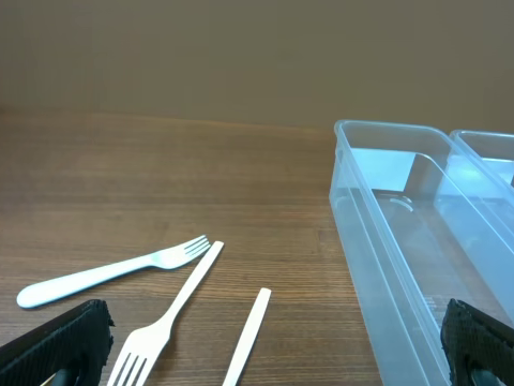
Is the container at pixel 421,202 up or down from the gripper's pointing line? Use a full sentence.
To aim directly at the container at pixel 421,202, the end effector must shift, in its own frame, down.

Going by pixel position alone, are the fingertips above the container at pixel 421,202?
No.

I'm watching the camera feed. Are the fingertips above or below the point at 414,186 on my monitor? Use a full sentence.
In the 2D image, the fingertips are below the point at 414,186.

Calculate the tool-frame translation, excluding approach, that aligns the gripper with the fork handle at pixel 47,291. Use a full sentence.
In the gripper frame, pointing the fingers straight at the fork handle at pixel 47,291 calls for a shift of 18.8 cm to the left and 12.3 cm down.

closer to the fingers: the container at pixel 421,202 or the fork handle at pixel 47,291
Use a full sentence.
Of the fork handle at pixel 47,291 and the container at pixel 421,202, the fingertips are closer to the fork handle.

